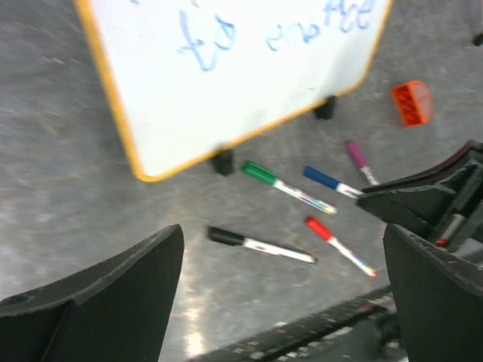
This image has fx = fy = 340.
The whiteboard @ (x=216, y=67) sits 6.9 in from the gripper's fingertips.
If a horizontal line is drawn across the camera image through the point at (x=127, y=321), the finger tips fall above it.
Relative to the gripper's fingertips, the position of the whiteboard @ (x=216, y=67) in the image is higher.
